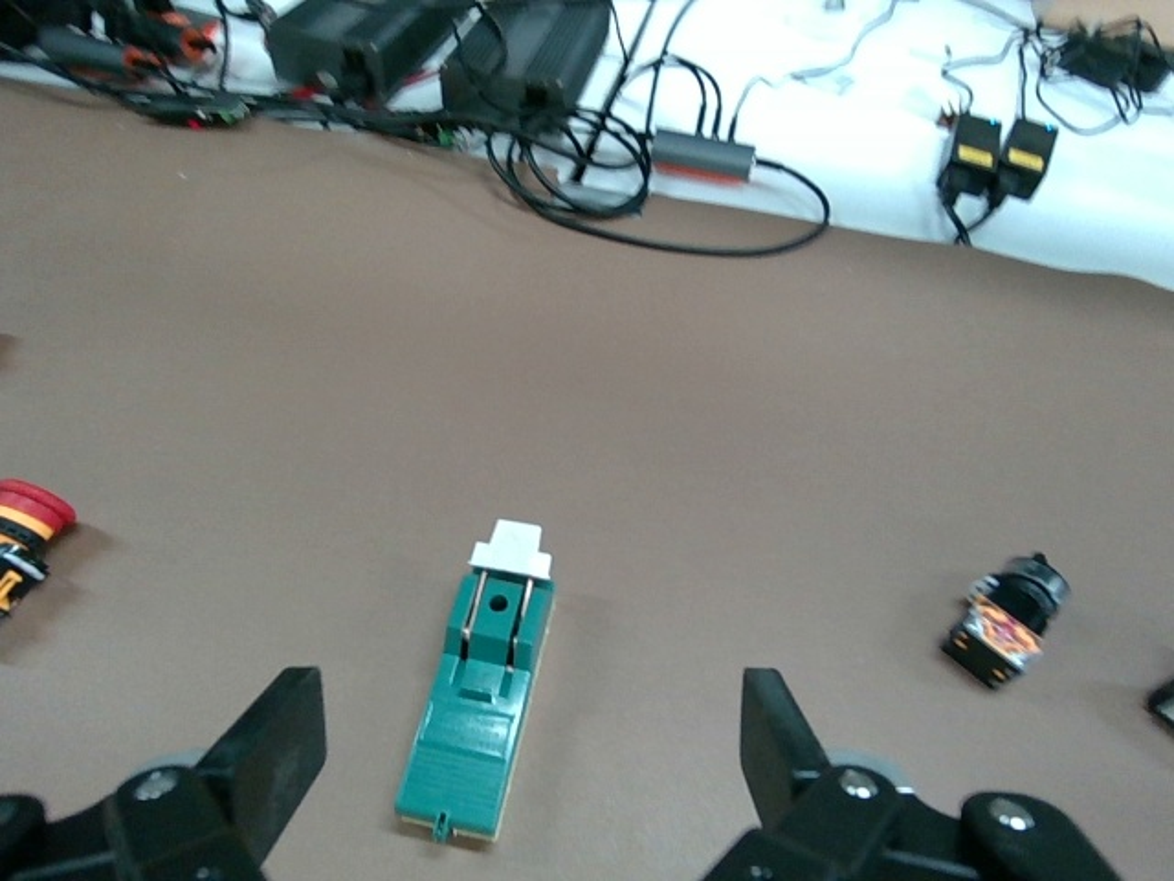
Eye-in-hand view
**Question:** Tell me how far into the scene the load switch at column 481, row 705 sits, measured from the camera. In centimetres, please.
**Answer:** about 31.6 cm

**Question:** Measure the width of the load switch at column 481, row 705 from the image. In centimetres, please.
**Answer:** about 4.3 cm

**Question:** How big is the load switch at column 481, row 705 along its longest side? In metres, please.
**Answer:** about 0.141 m

